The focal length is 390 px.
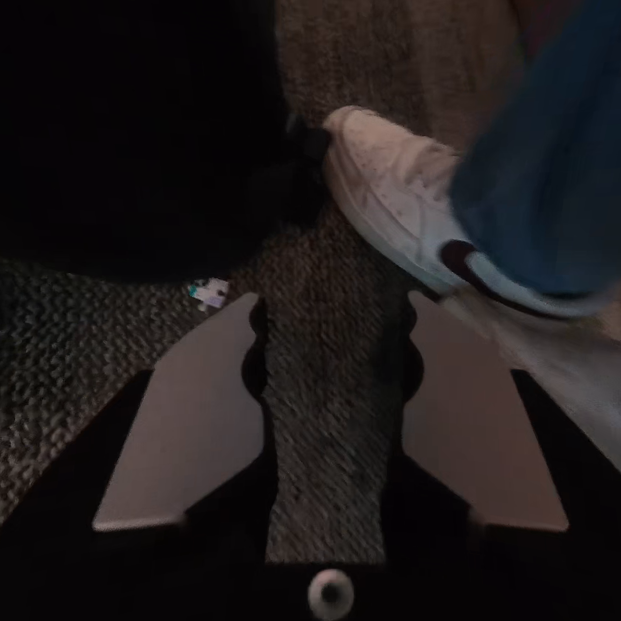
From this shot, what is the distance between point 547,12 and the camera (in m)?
0.470

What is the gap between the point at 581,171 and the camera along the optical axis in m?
0.200

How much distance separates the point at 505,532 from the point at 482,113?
52.6cm

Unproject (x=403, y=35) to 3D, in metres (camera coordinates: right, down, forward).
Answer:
(0.111, -0.314, 0.456)

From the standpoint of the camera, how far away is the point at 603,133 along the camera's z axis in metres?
0.181

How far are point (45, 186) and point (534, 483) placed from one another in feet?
0.747

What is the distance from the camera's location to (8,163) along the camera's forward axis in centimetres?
18.1

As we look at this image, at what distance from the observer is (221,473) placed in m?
0.068

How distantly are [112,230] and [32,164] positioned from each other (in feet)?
0.170

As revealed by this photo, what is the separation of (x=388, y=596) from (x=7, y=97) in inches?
8.28

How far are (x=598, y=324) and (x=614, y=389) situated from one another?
200mm

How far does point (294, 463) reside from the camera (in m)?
0.309

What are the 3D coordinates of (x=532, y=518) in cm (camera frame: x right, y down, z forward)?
(3.5, 3.3, 5.7)

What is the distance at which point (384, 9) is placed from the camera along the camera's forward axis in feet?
1.497

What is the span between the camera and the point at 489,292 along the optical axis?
1.070ft

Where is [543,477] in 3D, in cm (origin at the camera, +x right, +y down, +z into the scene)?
(4.1, 2.9, 6.3)

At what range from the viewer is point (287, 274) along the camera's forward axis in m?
0.346
